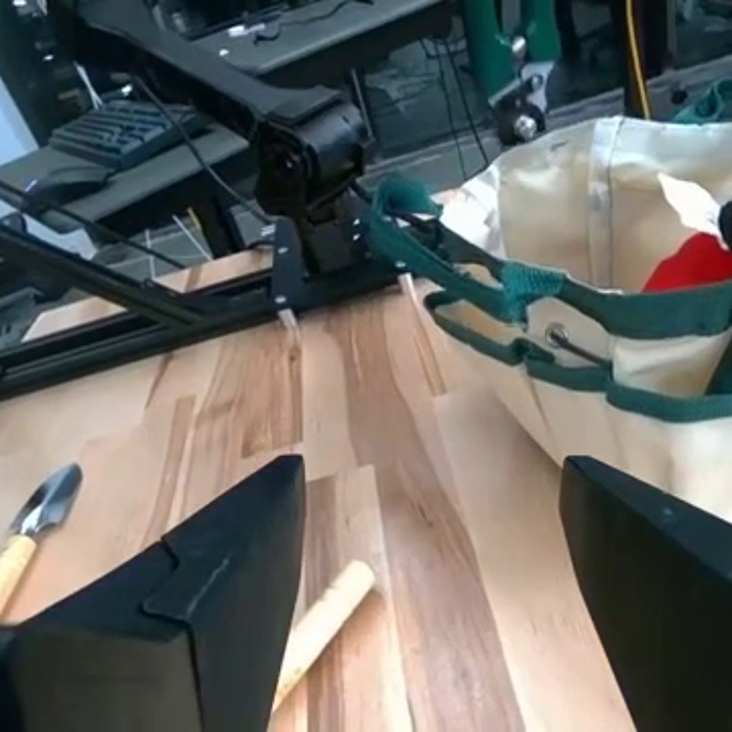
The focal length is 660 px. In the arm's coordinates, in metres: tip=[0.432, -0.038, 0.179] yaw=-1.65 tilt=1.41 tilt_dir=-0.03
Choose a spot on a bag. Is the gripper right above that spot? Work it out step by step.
Bag: at (602, 358)
Spot straight below the gripper: below the image
Gap right in the image ≈ 0.054 m
Gap up in the image ≈ 0.131 m
Image right, in the arm's axes = (cos(yaw), sin(yaw)) = (cos(-1.65), sin(-1.65)) = (-0.079, -0.997)
Image up, in the arm's axes = (-sin(yaw), cos(yaw)) = (0.997, -0.079)
Move = gap right * image right + gap up * image up = 0.054 * (-0.079, -0.997) + 0.131 * (0.997, -0.079) = (0.126, -0.064) m
Target = tip + move = (0.432, -0.038) + (0.126, -0.064) = (0.558, -0.102) m
Length of the move = sqrt(0.126^2 + (-0.064)^2) = 0.141 m
Lined up (within 0.02 m)? 0.141 >= 0.02, so no
